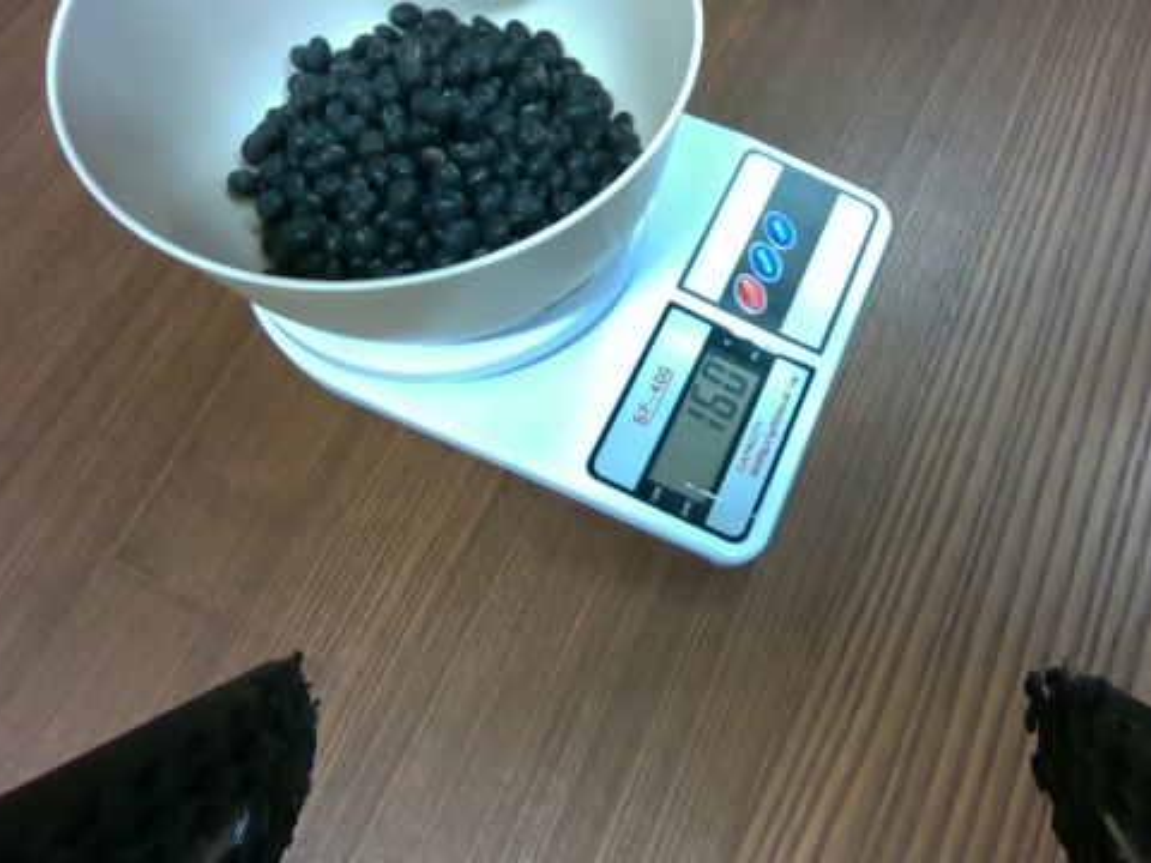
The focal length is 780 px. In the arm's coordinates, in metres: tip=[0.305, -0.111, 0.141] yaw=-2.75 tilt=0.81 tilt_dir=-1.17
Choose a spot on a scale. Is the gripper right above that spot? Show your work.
Scale: pixel (646, 396)
Going straight down, the gripper lands at: (689, 715)
Offset right in the image ≈ -0.016 m
Offset up in the image ≈ 0.098 m
Image right, in the arm's axes = (cos(yaw), sin(yaw)) = (cos(-2.75), sin(-2.75)) = (-0.924, -0.382)
Image up, in the arm's axes = (-sin(yaw), cos(yaw)) = (0.382, -0.924)
Move = offset right × image right + offset up × image up = -0.016 × (-0.924, -0.382) + 0.098 × (0.382, -0.924) = (0.052, -0.084) m
New position = tip + move = (0.305, -0.111) + (0.052, -0.084) = (0.357, -0.195) m
Distance to move = √(0.052² + (-0.084)²) = 0.099 m
Lined up (within 0.02 m)? 0.099 ≥ 0.02, so no
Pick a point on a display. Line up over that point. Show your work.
Display: pixel (725, 384)
Going straight down, the gripper lands at: (689, 715)
Offset right in the image ≈ 0.011 m
Offset up in the image ≈ 0.105 m
Image right, in the arm's axes = (cos(yaw), sin(yaw)) = (cos(-2.75), sin(-2.75)) = (-0.924, -0.382)
Image up, in the arm's axes = (-sin(yaw), cos(yaw)) = (0.382, -0.924)
Move = offset right × image right + offset up × image up = 0.011 × (-0.924, -0.382) + 0.105 × (0.382, -0.924) = (0.030, -0.101) m
New position = tip + move = (0.305, -0.111) + (0.030, -0.101) = (0.335, -0.212) m
Distance to move = √(0.030² + (-0.101)²) = 0.105 m
Lined up before the move (within 0.02 m)? 0.105 ≥ 0.02, so no
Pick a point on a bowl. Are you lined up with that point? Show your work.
Bowl: pixel (166, 68)
Going straight down, the gripper lands at: (689, 715)
Offset right in the image ≈ -0.158 m
Offset up in the image ≈ 0.178 m
Image right, in the arm's axes = (cos(yaw), sin(yaw)) = (cos(-2.75), sin(-2.75)) = (-0.924, -0.382)
Image up, in the arm's axes = (-sin(yaw), cos(yaw)) = (0.382, -0.924)
Move = offset right × image right + offset up × image up = -0.158 × (-0.924, -0.382) + 0.178 × (0.382, -0.924) = (0.214, -0.104) m
New position = tip + move = (0.305, -0.111) + (0.214, -0.104) = (0.519, -0.215) m
Distance to move = √(0.214² + (-0.104)²) = 0.238 m
Lined up (within 0.02 m)? 0.238 ≥ 0.02, so no
